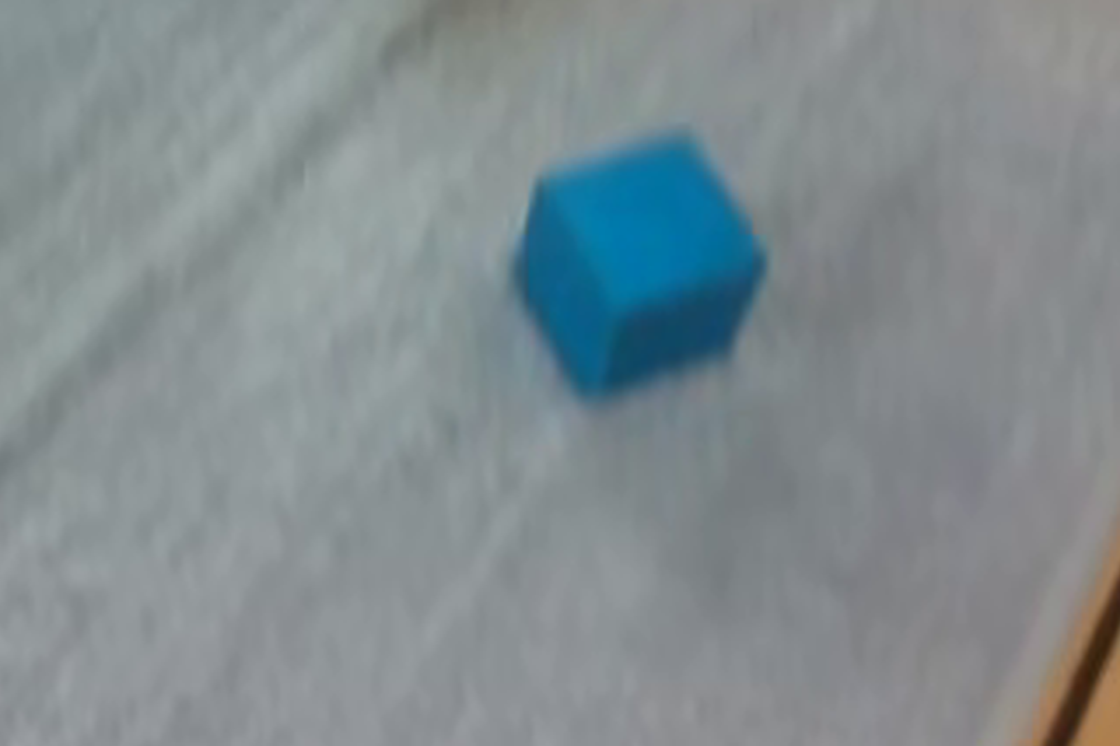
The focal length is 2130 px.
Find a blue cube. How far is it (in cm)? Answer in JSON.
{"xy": [642, 264], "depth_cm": 48.1}
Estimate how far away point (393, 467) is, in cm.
48.2
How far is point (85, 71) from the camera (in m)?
0.544
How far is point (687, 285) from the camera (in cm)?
48.0
